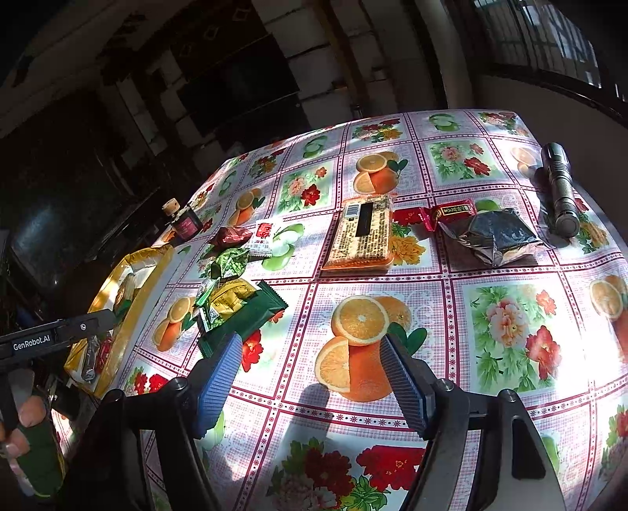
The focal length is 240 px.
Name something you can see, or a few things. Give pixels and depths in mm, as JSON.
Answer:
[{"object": "cracker pack", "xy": [363, 232], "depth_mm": 232}]

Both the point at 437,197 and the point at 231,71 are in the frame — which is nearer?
the point at 437,197

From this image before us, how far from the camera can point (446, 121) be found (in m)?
0.308

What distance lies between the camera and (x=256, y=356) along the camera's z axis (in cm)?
20.1

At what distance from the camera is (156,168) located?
102.60 inches

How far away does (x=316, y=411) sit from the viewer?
149 millimetres

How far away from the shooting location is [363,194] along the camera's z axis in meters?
0.307

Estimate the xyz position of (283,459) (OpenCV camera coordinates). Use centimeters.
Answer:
(-1.8, 13.0, 12.9)

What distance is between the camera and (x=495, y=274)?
0.163 meters

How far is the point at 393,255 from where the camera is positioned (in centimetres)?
22.6

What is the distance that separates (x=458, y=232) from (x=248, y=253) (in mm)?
233

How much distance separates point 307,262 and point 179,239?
0.377 m

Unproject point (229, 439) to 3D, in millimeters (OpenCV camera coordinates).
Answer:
(-64, 133, 150)

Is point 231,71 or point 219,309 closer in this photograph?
point 219,309

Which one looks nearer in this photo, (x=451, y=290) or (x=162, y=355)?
(x=451, y=290)

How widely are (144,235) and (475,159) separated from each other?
2.168 meters

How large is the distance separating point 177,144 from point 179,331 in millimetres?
3097

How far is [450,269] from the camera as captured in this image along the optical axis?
18.8 centimetres
